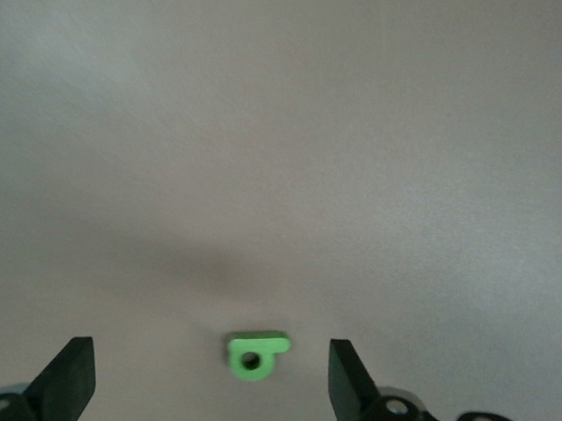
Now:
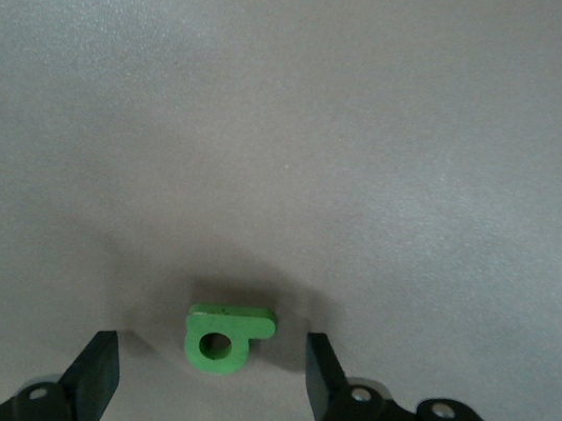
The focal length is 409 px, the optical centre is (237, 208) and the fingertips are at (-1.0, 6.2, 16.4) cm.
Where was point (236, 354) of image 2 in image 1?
[266, 364]
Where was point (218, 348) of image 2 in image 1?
[252, 361]
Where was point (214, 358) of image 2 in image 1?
[251, 369]
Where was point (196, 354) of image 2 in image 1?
[238, 368]
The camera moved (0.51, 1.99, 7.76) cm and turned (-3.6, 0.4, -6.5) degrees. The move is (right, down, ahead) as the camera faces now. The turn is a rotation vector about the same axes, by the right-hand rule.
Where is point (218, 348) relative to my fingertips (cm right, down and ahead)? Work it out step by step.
Same point in image 1: (252, 361)
Lens distortion: small
With the camera's turn undone = (252, 361) rotated by (3.6, -0.4, 6.5) degrees = (233, 333)
Parallax in x = 233 - 218 = 15 px
Pixels from centre = 233 - 237 = -4 px
Depth = (focal length · move right - pixels from centre · move ahead) / parallax = (409 · 0.51 - (-4) · 7.76) / 15 = (208.59 - (-31.04)) / 15 = 239.63 / 15 = 16.0 cm
Right of the camera = (x - centre x) · depth / focal length = (218 - 237) · 16.0 / 409 = -0.7 cm
Down from the camera = (y - centre y) · depth / focal length = (348 - 208) · 16.0 / 409 = 5.5 cm
Offset = (right, down, depth) - fingertips = (-0.7, 5.5, 16.0) - (-1.0, 6.2, 16.4) = (0.3, -0.7, -0.4) cm
Is that point where the fingertips would close? yes
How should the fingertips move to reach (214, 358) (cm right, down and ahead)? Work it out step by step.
Same point in image 1: (251, 369)
Lens distortion: small, but there's too little parallax to triangulate reliably
Estimated depth ≈ 14.7 cm
Right of the camera = (x - centre x) · depth / focal length = (214 - 237) · 14.7 / 409 = -0.8 cm
Down from the camera = (y - centre y) · depth / focal length = (358 - 208) · 14.7 / 409 = 5.4 cm
Offset = (right, down, depth) - fingertips = (-0.8, 5.4, 14.7) - (-1.0, 6.2, 16.4) = (0.2, -0.8, -1.7) cm
Is that point where the fingertips would close? yes
